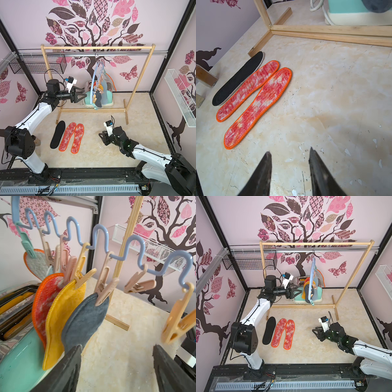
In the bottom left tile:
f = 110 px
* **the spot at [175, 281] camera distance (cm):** 63.9
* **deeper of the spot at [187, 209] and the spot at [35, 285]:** spot at [187, 209]
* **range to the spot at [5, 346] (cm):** 22.8
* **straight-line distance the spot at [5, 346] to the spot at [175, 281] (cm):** 80.1
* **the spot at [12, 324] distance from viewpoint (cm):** 26.6
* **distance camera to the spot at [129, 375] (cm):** 38.4
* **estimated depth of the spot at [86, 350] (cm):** 43.0
